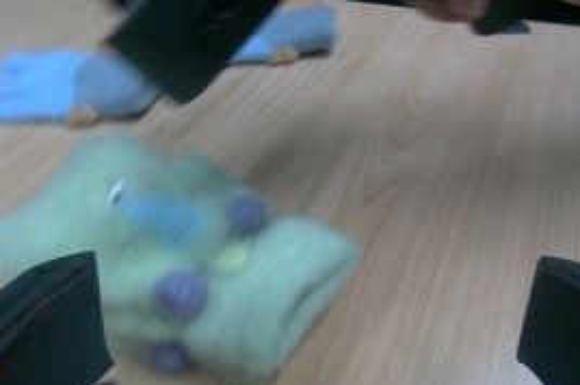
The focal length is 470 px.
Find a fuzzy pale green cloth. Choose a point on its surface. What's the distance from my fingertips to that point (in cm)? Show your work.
Where the fingertips would meet: at (308, 291), depth ~ 11.4 cm
Fuzzy pale green cloth: at (226, 275), depth ~ 15.6 cm
Ahead = object depth - fingertip depth = 15.6 - 11.4 = 4.2 cm
Right of the fingertips ~ -2.4 cm
Down from the fingertips ~ -0.2 cm
Total distance = sqrt(ahead**2 + right**2 + down**2) = sqrt(4.2**2 + (-2.4)**2 + (-0.2)**2) = 4.8 cm
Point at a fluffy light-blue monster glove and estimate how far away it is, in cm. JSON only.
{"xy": [72, 87], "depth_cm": 29.1}
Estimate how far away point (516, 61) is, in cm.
30.8
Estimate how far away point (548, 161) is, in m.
0.234
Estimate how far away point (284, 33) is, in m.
0.322
